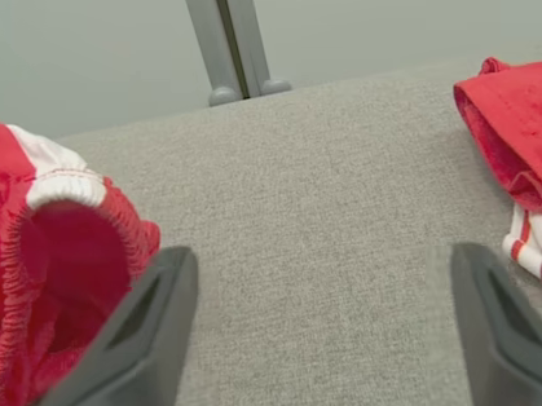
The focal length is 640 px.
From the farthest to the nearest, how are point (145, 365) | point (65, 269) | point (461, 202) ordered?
point (461, 202)
point (65, 269)
point (145, 365)

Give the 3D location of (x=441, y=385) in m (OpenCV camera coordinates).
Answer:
(0.059, 0.064, 0.217)

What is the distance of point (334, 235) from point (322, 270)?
2.5cm

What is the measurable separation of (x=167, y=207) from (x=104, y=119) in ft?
1.882

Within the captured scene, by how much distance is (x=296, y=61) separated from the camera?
838mm

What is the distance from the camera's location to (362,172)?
0.337 metres

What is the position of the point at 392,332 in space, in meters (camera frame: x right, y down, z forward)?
(0.046, 0.050, 0.240)

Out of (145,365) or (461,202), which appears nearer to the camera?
(145,365)

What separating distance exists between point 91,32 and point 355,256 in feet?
2.121

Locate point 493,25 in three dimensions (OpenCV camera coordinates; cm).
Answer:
(28.6, -22.7, 80.9)

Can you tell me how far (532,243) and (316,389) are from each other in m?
0.107

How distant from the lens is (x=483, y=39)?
0.817 m

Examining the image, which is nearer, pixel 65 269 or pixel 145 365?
pixel 145 365

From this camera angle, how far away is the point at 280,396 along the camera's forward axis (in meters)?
0.227

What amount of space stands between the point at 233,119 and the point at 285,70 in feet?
1.378

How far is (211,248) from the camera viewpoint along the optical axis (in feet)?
1.003

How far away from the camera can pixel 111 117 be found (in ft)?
2.884

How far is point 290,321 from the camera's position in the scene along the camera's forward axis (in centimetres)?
25.5

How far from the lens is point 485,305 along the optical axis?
0.090 m

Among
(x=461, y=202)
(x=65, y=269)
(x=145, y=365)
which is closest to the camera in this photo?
(x=145, y=365)

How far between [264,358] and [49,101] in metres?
0.716

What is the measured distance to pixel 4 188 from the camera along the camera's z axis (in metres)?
0.218
